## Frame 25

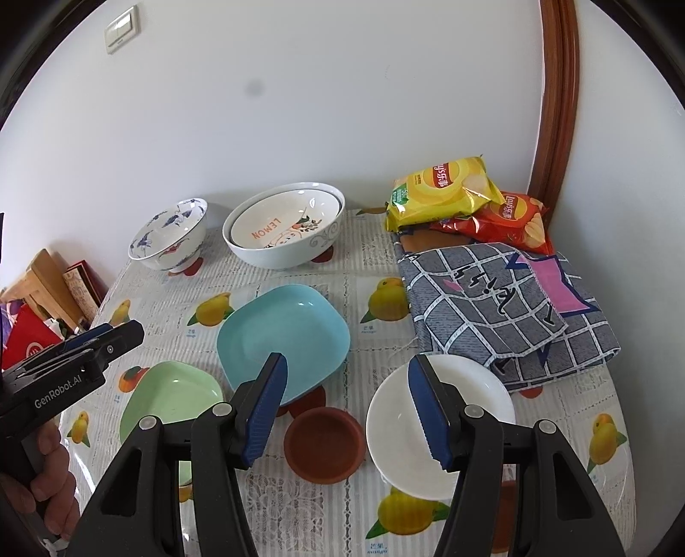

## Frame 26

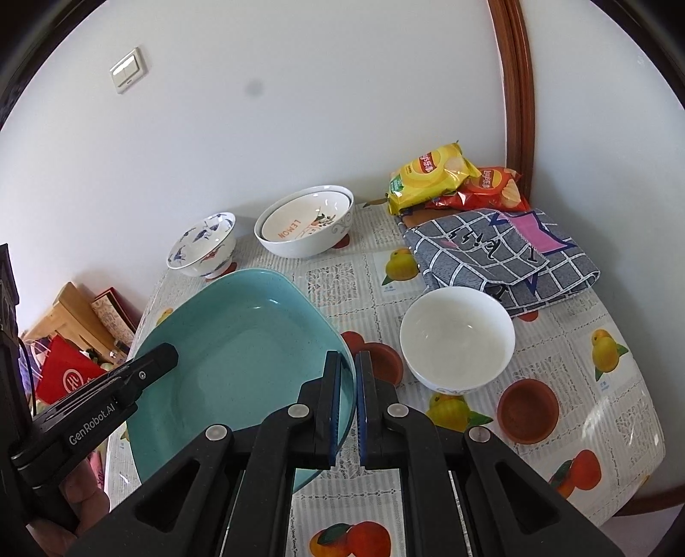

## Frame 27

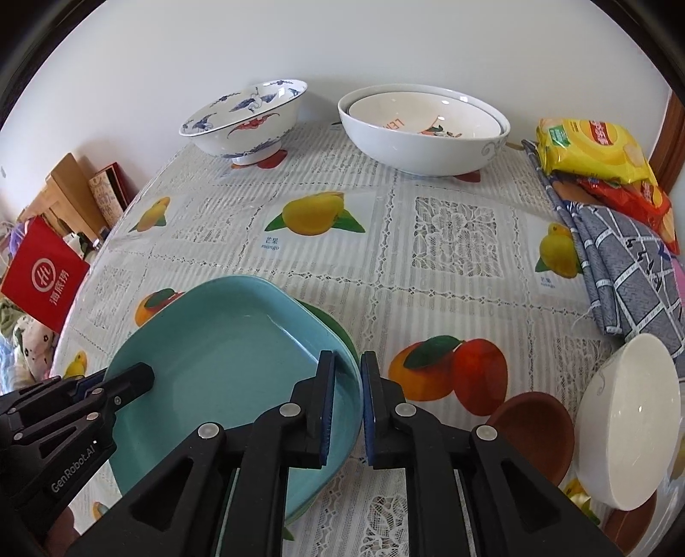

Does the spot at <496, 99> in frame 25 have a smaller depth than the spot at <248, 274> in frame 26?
no
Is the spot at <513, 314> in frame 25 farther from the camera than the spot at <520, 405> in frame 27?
yes
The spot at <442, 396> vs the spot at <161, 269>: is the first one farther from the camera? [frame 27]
no
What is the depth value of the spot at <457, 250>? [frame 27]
about 20.6 cm
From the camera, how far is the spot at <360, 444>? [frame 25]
about 19.4 cm
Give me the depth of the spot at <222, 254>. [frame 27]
about 22.4 cm
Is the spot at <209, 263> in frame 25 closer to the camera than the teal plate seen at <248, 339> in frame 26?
no
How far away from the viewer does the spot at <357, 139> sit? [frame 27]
about 23.2 cm
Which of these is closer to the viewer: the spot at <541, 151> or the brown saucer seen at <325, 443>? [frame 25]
the brown saucer seen at <325, 443>
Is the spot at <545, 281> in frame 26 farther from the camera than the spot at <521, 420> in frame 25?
yes
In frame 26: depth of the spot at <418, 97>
about 42.6 cm
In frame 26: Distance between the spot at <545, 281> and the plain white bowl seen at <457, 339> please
about 16.4 cm
